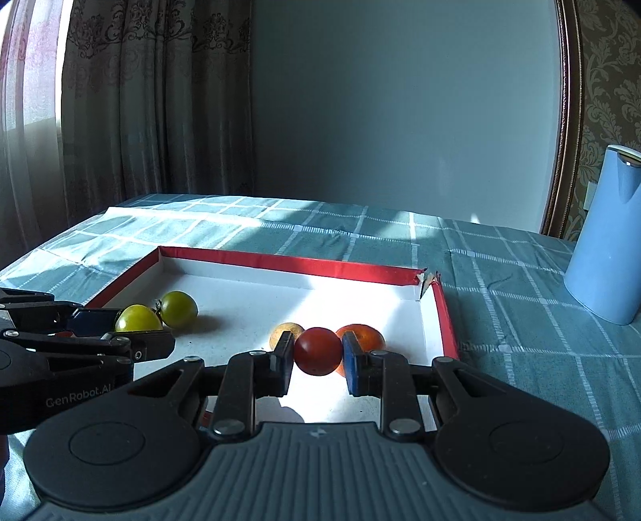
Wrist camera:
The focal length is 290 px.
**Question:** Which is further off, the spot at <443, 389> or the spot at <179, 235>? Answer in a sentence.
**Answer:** That's the spot at <179, 235>.

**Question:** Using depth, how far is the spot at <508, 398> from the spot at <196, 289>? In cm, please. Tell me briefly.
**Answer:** 31.3 cm or so.

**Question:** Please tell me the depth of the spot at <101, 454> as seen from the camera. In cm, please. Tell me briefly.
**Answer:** Roughly 3.8 cm from the viewpoint.

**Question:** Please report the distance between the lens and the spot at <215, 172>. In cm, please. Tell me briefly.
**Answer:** Depth: 118.1 cm.

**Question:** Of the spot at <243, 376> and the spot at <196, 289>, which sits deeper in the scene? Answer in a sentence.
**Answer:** That's the spot at <196, 289>.

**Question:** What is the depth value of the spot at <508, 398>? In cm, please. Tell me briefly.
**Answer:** Around 5.8 cm.

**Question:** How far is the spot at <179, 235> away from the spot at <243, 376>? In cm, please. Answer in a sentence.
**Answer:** It's about 42.7 cm.

